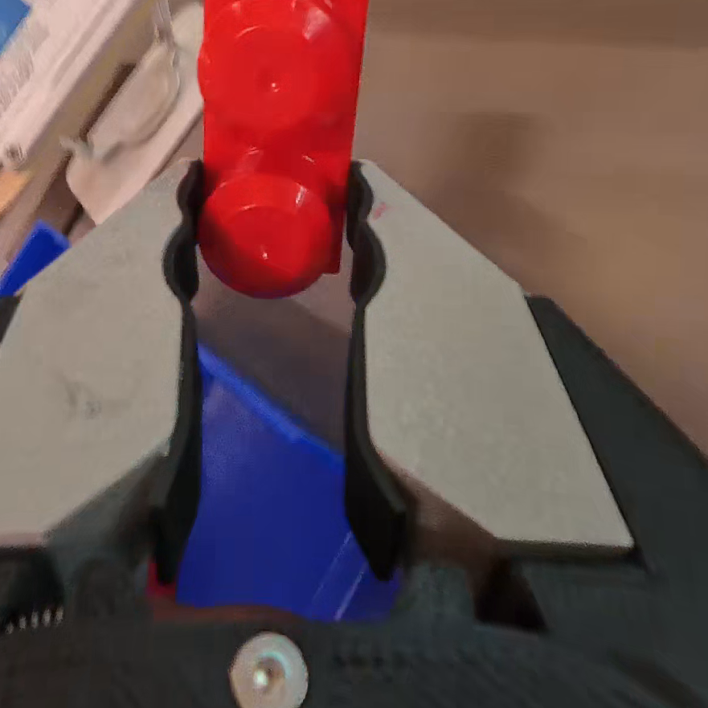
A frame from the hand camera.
**Question:** How far does the camera sit from the brown table near (632, 122)?
**Answer:** The camera is separated from the brown table near (632, 122) by 12 inches.

**Question:** How far does the camera sit from the spot at (622, 135)?
**Answer:** The camera is separated from the spot at (622, 135) by 12 inches.

**Question:** How far does the camera sit from the spot at (284, 336)?
**Answer:** The camera is separated from the spot at (284, 336) by 15 inches.

**Question:** How far does the camera sit from the red two-stud block near (281, 113)?
**Answer:** The camera is separated from the red two-stud block near (281, 113) by 4 inches.

**Question:** How far does the camera sit from the spot at (487, 498)?
**Answer:** The camera is separated from the spot at (487, 498) by 3 inches.

**Question:** How far does the camera sit from the spot at (501, 589)?
**Answer:** The camera is separated from the spot at (501, 589) by 3 inches.

**Question:** Does the spot at (523, 257) appear closer to the camera than the spot at (0, 335) in this picture? Return a boolean.
**Answer:** false

